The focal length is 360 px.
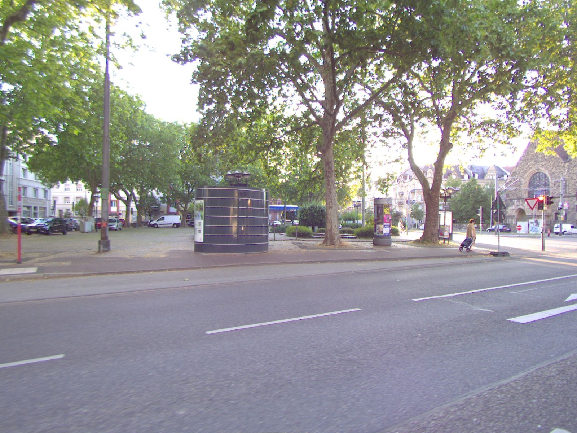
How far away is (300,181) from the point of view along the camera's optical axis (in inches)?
1087

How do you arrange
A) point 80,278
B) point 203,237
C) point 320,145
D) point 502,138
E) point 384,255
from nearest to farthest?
point 80,278 < point 203,237 < point 384,255 < point 320,145 < point 502,138

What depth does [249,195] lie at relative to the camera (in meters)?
15.1

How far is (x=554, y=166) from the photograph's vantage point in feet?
234

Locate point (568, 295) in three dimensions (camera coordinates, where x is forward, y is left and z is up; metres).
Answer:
(7.41, -5.65, -1.53)

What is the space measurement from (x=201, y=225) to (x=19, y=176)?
199 feet

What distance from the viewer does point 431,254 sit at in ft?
55.1

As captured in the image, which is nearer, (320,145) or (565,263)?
(565,263)

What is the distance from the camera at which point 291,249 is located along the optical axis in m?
16.4

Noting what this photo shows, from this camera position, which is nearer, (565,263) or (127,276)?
(127,276)

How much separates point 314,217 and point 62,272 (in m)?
31.1

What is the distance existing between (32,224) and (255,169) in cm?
3668

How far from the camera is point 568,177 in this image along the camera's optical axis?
225ft

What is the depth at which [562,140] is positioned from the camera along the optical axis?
71.1ft

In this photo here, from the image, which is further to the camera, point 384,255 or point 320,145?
point 320,145

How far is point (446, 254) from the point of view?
1711cm

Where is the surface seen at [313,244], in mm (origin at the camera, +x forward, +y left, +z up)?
(19327, -1315, -1432)

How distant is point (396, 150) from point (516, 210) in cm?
5978

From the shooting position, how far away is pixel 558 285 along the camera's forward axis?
8604mm

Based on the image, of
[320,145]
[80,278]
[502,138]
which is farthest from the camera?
[502,138]

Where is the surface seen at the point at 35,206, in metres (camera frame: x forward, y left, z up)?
(63.16, 46.38, 1.82)

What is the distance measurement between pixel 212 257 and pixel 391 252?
27.3ft

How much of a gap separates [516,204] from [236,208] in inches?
3116
